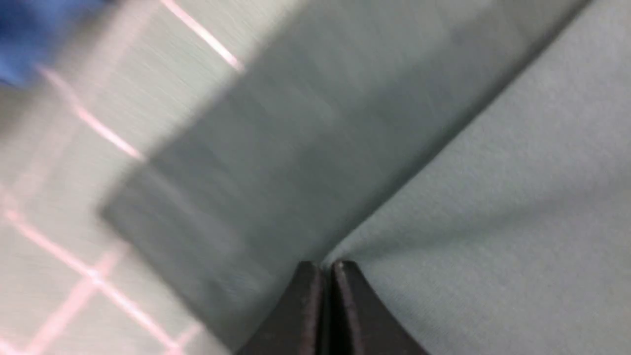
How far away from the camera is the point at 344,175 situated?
0.477 ft

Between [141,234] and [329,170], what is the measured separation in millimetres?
73

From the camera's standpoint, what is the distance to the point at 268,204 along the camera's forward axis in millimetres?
152

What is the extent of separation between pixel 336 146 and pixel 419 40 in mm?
41

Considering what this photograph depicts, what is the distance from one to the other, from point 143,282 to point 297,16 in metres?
0.109

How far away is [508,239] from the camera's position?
136 millimetres

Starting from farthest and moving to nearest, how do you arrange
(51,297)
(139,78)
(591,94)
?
(51,297) → (139,78) → (591,94)

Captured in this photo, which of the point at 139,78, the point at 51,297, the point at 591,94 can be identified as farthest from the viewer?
the point at 51,297

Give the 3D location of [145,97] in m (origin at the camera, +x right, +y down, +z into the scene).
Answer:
(-0.059, -0.029, 0.152)

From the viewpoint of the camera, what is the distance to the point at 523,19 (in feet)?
0.423

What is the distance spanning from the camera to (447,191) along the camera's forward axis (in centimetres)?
13.5

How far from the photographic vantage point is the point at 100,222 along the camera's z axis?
6.44 inches

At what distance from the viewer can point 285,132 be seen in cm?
14.6

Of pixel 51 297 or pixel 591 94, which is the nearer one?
pixel 591 94

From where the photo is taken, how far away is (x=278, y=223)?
153 mm

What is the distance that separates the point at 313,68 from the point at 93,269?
0.363 ft

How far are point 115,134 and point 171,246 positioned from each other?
0.044 meters

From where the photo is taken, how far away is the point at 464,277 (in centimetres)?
13.8

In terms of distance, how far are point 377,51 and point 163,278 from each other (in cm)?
11.0

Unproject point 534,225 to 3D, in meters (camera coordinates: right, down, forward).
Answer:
(0.066, 0.013, 0.135)

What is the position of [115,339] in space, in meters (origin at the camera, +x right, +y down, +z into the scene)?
(-0.077, 0.060, 0.171)

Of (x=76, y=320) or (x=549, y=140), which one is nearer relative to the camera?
(x=549, y=140)
